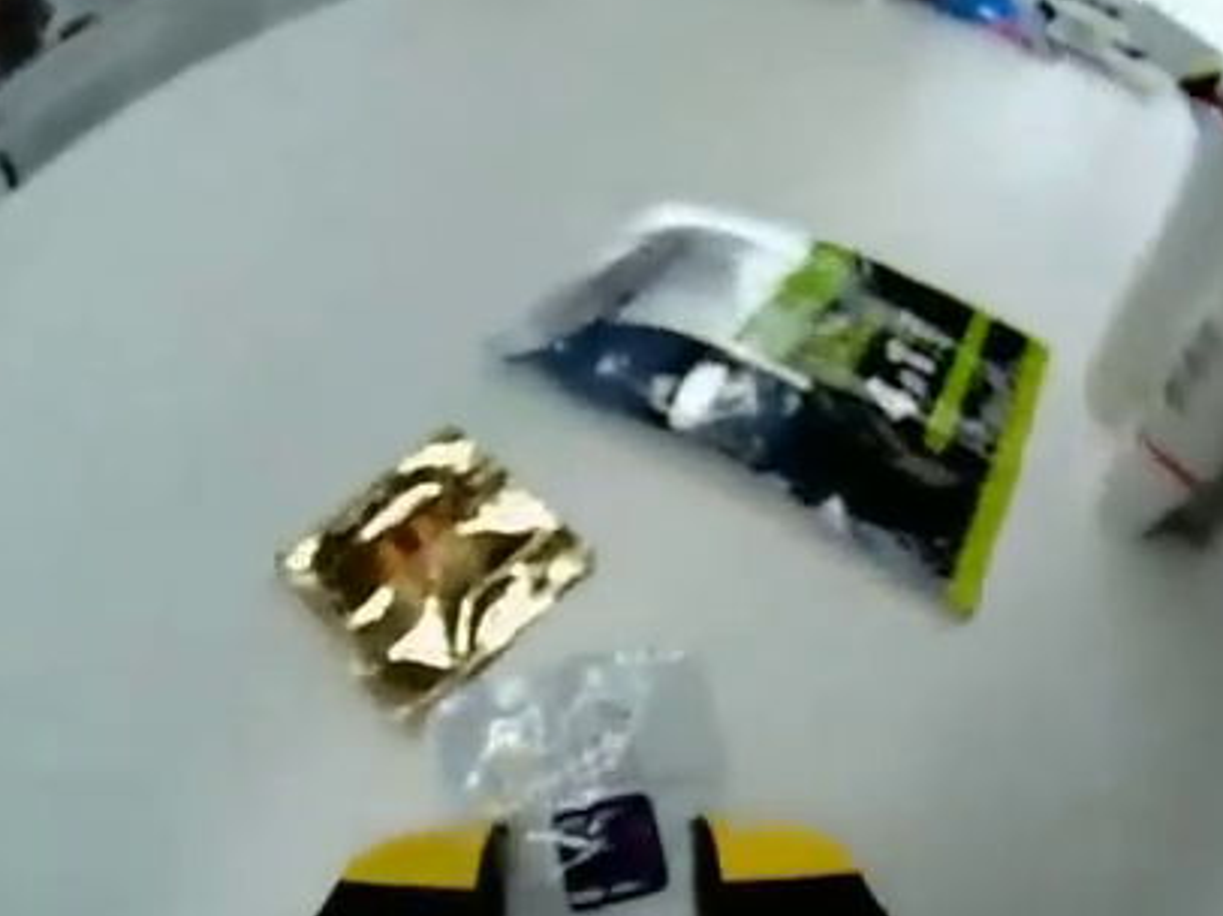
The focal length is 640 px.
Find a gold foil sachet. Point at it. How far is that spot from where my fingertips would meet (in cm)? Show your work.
Where the fingertips would meet: pixel (564, 795), depth ≈ 12.4 cm
Gold foil sachet: pixel (441, 564), depth ≈ 15.6 cm
Ahead = object depth - fingertip depth = 15.6 - 12.4 = 3.2 cm
Right of the fingertips ≈ -3.1 cm
Down from the fingertips ≈ -4.6 cm
Distance = √(ahead² + right² + down²) = √(3.2² + (-3.1)² + (-4.6)²) = 6.4 cm
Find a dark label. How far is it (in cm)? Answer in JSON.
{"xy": [609, 854], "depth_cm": 12.1}
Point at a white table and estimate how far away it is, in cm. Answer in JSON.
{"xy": [64, 411], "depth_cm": 20.6}
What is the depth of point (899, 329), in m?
0.184
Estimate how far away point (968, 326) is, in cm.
18.3
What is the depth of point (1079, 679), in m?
0.126
